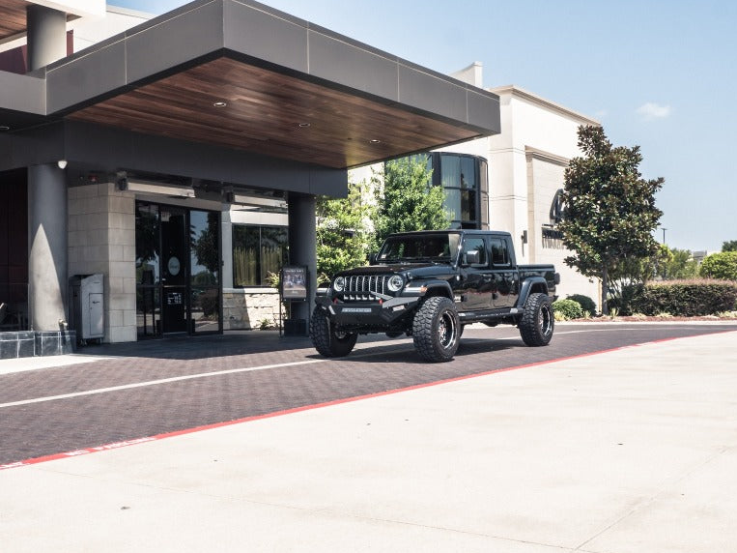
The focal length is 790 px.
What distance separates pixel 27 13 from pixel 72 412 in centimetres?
1134

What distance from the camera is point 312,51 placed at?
41.6 ft

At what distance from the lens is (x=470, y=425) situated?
681 centimetres

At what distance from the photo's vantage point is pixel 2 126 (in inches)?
604

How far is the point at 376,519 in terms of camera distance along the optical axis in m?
4.12

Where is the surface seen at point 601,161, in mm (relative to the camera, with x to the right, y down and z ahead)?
(8453, -4157, 28803)

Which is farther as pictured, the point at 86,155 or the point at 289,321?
the point at 289,321

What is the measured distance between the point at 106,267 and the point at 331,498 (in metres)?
15.3

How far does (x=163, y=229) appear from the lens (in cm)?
2070

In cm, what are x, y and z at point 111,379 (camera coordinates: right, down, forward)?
(-362, 145, 1120)

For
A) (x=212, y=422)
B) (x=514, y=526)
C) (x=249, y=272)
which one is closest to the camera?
(x=514, y=526)

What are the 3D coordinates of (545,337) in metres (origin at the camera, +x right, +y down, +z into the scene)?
(3.41, 1.18, 15.31)

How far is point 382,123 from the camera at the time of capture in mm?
16222

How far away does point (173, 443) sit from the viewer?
637 cm

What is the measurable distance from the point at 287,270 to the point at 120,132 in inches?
240

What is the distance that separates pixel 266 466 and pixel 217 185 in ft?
47.4

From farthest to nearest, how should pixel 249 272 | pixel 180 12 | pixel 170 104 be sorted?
pixel 249 272 > pixel 170 104 > pixel 180 12

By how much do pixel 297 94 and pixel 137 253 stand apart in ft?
26.2

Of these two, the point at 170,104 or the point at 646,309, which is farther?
the point at 646,309

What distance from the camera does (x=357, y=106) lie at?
14.8 meters

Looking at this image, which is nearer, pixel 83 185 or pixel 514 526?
pixel 514 526

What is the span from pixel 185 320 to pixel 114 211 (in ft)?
13.0

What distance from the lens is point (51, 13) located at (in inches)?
641
